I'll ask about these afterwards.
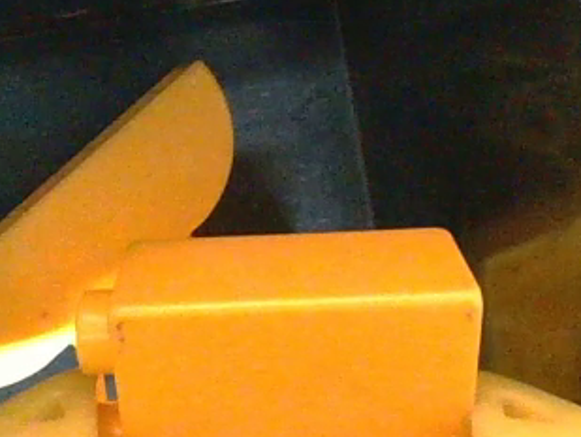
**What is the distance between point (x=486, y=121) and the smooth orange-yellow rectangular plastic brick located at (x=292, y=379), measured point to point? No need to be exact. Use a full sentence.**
The distance separating point (x=486, y=121) and the smooth orange-yellow rectangular plastic brick located at (x=292, y=379) is roughly 4 cm.

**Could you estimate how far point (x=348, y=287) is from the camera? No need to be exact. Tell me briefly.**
The depth at point (x=348, y=287) is 8 cm.

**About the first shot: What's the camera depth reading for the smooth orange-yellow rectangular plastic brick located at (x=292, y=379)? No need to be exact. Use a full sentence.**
The distance from the camera to the smooth orange-yellow rectangular plastic brick located at (x=292, y=379) is 8 cm.

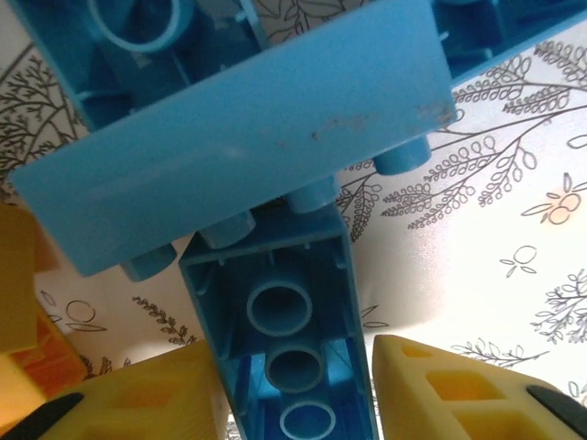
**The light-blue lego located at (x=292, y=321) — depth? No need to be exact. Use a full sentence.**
The camera is separated from the light-blue lego located at (x=292, y=321) by 7 cm.

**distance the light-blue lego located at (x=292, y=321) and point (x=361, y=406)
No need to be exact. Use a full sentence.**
As the crow flies, the light-blue lego located at (x=292, y=321) to point (x=361, y=406) is 3 cm.

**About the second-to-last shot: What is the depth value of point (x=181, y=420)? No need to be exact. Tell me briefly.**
The range from the camera to point (x=181, y=420) is 8 cm.

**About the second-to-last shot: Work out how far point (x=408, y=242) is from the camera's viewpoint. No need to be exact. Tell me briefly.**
Measured from the camera, point (x=408, y=242) is 9 cm away.

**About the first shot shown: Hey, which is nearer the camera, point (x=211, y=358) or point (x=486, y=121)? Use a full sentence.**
In the depth comparison of point (x=211, y=358) and point (x=486, y=121), the closer one is point (x=211, y=358).

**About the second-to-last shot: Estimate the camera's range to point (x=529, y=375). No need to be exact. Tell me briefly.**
The distance from the camera to point (x=529, y=375) is 11 cm.

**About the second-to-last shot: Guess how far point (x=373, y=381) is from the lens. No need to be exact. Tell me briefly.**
The range from the camera to point (x=373, y=381) is 8 cm.

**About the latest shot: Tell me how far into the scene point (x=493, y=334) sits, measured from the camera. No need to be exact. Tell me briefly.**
Point (x=493, y=334) has a depth from the camera of 10 cm.

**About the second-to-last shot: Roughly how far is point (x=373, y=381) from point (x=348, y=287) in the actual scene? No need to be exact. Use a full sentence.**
The direct distance between point (x=373, y=381) and point (x=348, y=287) works out to 1 cm.

